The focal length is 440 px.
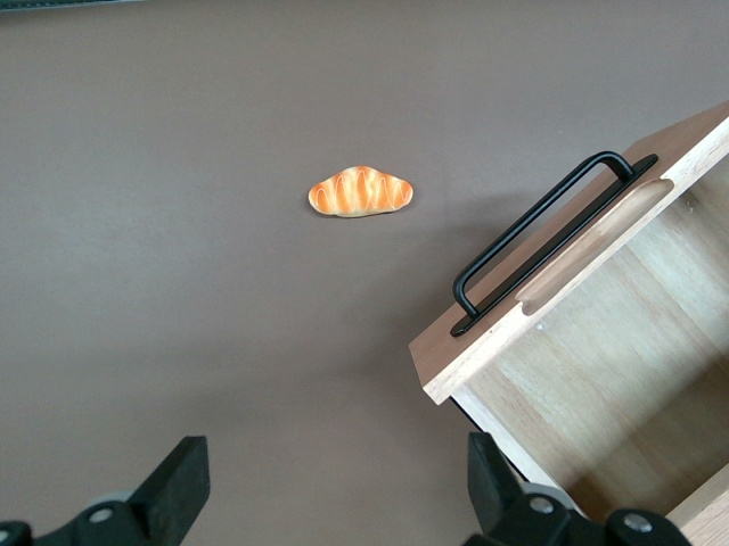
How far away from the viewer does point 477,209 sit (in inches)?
23.28

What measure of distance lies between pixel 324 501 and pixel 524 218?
491 millimetres

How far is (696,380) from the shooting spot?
39.4cm

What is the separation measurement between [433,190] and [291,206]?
19.2cm

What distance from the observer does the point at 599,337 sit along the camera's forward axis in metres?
0.394

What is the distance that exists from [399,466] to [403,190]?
0.379m

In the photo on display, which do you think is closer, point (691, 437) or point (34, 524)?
point (691, 437)

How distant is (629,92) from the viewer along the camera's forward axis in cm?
58.0

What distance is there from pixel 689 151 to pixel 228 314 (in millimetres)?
529

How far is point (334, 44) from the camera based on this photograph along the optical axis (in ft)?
1.909

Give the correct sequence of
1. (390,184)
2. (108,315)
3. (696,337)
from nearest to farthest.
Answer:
(696,337) → (390,184) → (108,315)

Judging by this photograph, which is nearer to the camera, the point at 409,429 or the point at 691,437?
the point at 691,437

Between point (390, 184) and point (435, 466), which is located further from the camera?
point (435, 466)

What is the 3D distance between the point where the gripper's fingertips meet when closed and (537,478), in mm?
247

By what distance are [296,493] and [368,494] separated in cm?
10.1

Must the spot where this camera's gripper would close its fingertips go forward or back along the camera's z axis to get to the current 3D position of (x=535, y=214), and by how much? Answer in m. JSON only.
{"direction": "forward", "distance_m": 0.169}

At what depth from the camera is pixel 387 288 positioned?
1.968 ft

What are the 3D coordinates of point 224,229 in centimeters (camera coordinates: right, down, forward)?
(-19.4, -6.8, 59.8)

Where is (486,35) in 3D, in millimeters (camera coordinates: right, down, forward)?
(157, -321, 578)

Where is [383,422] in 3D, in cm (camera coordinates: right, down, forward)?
(2.1, 19.8, 61.1)

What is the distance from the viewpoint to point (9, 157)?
59.6cm

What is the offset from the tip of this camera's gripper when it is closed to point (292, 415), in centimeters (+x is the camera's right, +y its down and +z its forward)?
(-9.3, 13.7, 44.9)

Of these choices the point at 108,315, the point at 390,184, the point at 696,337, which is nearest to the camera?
the point at 696,337

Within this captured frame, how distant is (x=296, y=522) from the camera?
0.621 meters

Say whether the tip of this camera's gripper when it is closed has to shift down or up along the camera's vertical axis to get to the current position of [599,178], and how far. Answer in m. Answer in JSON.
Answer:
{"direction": "up", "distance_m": 0.145}

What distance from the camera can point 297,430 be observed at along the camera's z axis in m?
0.614

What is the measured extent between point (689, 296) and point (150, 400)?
649 mm
